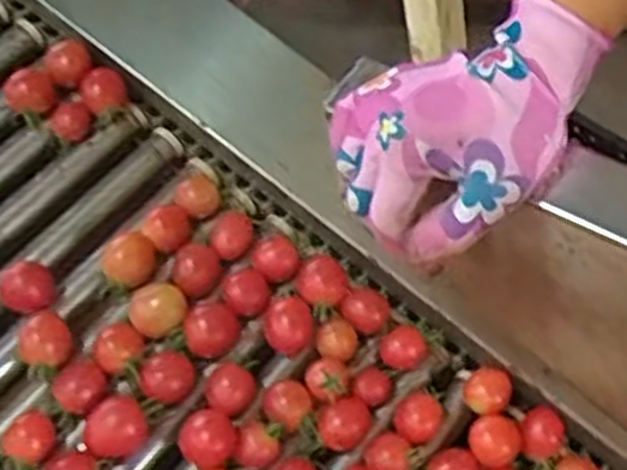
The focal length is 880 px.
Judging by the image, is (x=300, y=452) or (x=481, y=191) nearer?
(x=481, y=191)

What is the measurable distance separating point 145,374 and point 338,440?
0.378ft

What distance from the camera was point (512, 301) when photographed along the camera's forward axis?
1.581ft

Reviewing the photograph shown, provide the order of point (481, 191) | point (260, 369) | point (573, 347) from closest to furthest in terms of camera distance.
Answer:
point (481, 191) → point (573, 347) → point (260, 369)

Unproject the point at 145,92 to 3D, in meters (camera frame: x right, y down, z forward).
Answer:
(-0.113, -0.096, 0.601)

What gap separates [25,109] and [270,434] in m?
0.266

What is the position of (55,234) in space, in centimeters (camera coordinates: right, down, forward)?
(-15.7, -0.1, 55.4)

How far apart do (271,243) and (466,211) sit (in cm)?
18.7

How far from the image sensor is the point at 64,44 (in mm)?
588

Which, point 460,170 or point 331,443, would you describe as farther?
point 331,443

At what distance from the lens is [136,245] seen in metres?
0.532

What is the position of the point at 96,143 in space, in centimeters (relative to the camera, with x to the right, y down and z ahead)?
(-14.1, -6.0, 58.4)

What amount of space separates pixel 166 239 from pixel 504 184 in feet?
0.796

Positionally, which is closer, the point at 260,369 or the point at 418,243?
the point at 418,243

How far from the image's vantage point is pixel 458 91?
396mm

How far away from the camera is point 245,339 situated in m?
0.544

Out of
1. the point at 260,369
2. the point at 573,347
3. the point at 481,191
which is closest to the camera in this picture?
the point at 481,191

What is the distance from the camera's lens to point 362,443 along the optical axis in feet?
1.683

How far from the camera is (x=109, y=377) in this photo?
1.688ft

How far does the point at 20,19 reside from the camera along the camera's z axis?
627 millimetres

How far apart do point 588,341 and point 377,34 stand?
1528mm

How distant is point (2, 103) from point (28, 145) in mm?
35

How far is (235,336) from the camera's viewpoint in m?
0.527
